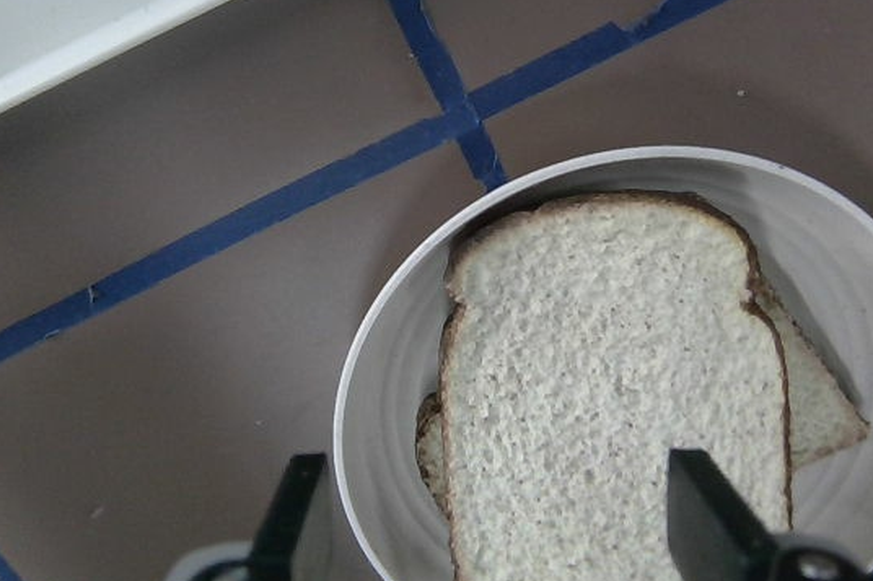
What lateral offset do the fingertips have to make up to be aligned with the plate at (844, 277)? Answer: Right: 11.6 centimeters.
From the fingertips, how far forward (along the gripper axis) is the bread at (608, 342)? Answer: 6.7 centimeters.
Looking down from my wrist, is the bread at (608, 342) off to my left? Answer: No.
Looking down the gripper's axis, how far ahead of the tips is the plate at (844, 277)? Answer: 8.4 centimeters.
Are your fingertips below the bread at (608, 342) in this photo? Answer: Yes.
